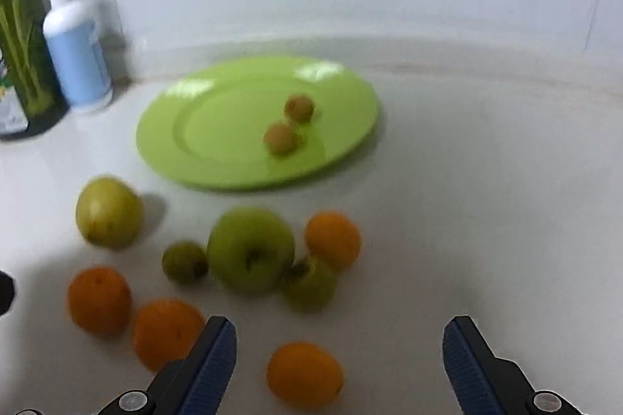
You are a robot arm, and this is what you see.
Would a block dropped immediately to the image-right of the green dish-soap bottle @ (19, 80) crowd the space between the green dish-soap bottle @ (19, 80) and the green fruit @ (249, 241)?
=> Yes
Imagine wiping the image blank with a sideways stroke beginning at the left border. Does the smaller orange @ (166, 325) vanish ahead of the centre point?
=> Yes
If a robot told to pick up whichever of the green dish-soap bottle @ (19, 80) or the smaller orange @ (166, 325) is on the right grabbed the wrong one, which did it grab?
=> The green dish-soap bottle
